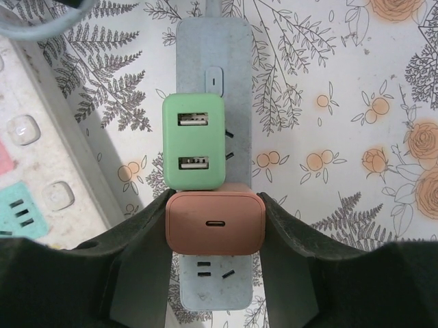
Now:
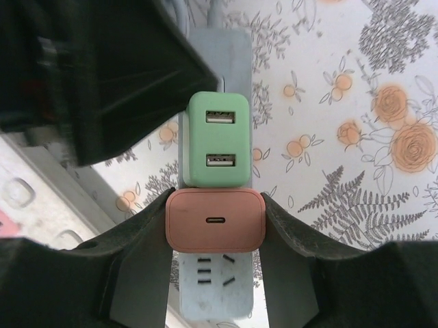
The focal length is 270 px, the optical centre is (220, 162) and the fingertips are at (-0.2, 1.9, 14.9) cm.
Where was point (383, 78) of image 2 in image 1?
[423, 112]
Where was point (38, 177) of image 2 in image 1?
[49, 119]
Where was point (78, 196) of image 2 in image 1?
[82, 151]
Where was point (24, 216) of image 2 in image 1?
[23, 155]
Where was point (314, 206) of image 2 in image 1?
[321, 228]
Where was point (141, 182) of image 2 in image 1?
[149, 156]
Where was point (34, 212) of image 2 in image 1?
[34, 154]
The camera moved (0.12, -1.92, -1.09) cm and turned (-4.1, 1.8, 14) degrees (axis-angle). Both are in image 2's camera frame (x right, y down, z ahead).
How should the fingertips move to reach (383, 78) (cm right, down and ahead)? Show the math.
Match in image 1: (423, 112)
Lens distortion: small
With the camera's turn undone = (423, 112) rotated by (4.1, -1.8, -14) degrees = (394, 46)
Shift in y = 46 - 78 = -32 px
Pixels from centre = 46 - 162 = -116 px
Depth = (focal length * move down - pixels from centre * move ahead) / shift = (270 * (-1.92) - (-116) * (-1.09)) / (-32) = (-518.4 - 126.44) / (-32) = -644.84 / (-32) = 20.2 cm
Right of the camera: about 12.4 cm
Down from the camera: about -6.3 cm
From the fingertips = (right, down, depth) - fingertips = (12.4, -6.3, 20.2) - (-0.2, 1.9, 14.9) = (12.6, -8.2, 5.3) cm
Is that point where the fingertips would close? no
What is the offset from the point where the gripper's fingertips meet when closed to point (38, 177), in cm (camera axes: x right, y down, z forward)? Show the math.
Match in image 1: (49, 119)
Lens distortion: small
With the camera's turn undone = (49, 119) rotated by (4.1, -1.8, -14) degrees = (27, 143)
Shift in y = 143 - 177 = -34 px
Pixels from centre = 143 - 162 = -19 px
Depth = (focal length * move down - pixels from centre * move ahead) / shift = (270 * (-1.92) - (-19) * (-1.09)) / (-34) = (-518.4 - 20.71) / (-34) = -539.11 / (-34) = 15.9 cm
Right of the camera = (x - centre x) * depth / focal length = (38 - 220) * 15.9 / 270 = -10.7 cm
Down from the camera = (y - centre y) * depth / focal length = (177 - 162) * 15.9 / 270 = 0.9 cm
From the fingertips = (right, down, depth) - fingertips = (-10.7, 0.9, 15.9) - (-0.2, 1.9, 14.9) = (-10.5, -1.0, 1.0) cm
Is that point where the fingertips would close? no
